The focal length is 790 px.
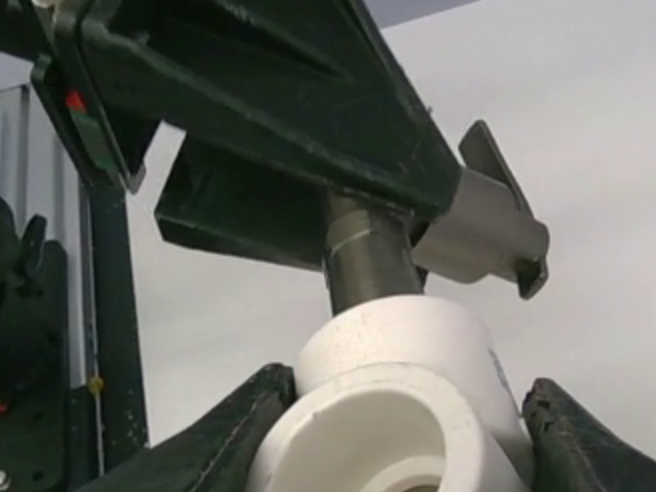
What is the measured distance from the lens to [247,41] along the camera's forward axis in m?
0.18

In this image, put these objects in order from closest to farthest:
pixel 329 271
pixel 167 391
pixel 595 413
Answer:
1. pixel 329 271
2. pixel 595 413
3. pixel 167 391

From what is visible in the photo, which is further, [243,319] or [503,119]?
[503,119]

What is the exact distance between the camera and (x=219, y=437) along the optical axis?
0.11 meters

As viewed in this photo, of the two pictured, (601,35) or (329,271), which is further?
(601,35)

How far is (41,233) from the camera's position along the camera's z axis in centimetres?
56.3

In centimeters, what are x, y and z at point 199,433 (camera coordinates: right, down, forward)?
(-1.8, 2.6, 11.1)

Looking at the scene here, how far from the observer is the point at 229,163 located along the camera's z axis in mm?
218

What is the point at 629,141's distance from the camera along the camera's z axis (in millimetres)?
536

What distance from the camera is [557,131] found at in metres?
0.56

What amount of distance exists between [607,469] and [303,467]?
0.133 ft

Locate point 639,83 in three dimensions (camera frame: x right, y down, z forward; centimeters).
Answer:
(23.3, -12.3, 57.2)

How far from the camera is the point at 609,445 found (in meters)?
0.10

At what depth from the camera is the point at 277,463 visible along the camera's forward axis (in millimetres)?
105

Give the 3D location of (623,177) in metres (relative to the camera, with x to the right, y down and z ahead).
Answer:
(0.200, -0.047, 0.515)

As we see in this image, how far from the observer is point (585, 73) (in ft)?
1.94

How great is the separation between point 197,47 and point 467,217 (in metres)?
0.07

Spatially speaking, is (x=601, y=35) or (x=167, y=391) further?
(x=601, y=35)

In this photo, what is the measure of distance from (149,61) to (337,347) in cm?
7.7

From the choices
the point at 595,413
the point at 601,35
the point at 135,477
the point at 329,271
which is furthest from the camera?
the point at 601,35

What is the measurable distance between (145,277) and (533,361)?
0.890 ft

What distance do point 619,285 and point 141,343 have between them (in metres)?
0.30
